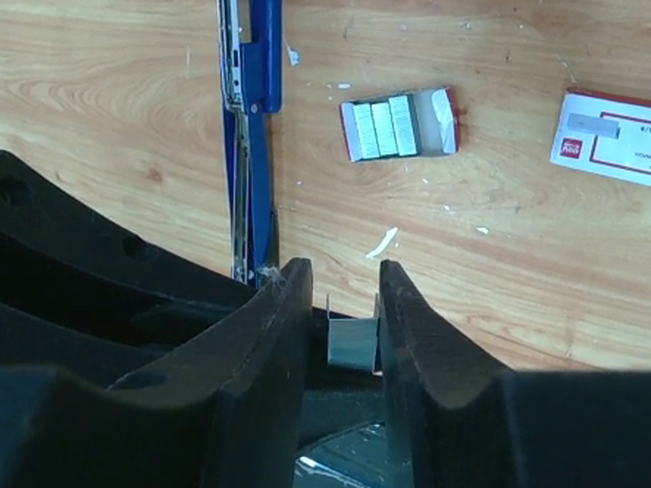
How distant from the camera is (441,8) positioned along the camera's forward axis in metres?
0.31

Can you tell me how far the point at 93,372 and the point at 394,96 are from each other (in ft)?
0.83

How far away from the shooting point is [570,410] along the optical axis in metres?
0.03

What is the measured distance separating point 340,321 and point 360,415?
27mm

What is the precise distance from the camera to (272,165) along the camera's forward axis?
41.1 cm

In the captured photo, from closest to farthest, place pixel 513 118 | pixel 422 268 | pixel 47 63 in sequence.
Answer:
pixel 513 118, pixel 422 268, pixel 47 63

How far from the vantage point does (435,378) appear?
0.07m

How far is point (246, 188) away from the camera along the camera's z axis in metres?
0.40

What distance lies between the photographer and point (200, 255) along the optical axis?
484 millimetres

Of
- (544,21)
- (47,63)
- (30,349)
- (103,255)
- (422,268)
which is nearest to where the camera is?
(30,349)

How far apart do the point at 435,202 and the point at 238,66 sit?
153 mm

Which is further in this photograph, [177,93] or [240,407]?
[177,93]

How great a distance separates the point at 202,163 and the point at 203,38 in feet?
0.31

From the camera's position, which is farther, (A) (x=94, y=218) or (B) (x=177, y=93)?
(B) (x=177, y=93)

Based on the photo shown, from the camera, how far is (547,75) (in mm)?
292

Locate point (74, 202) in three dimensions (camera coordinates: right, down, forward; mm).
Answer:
(-63, -11, 148)

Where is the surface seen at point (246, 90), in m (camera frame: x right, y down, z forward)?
(-0.051, -0.099, 0.367)

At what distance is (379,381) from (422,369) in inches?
3.11

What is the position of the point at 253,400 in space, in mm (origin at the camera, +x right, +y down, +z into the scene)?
(-10, 22, 83)

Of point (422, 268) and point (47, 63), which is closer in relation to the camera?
point (422, 268)

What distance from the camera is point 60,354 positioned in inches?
5.05

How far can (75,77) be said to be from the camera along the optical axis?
49.1 centimetres

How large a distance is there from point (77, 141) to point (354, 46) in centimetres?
29.6
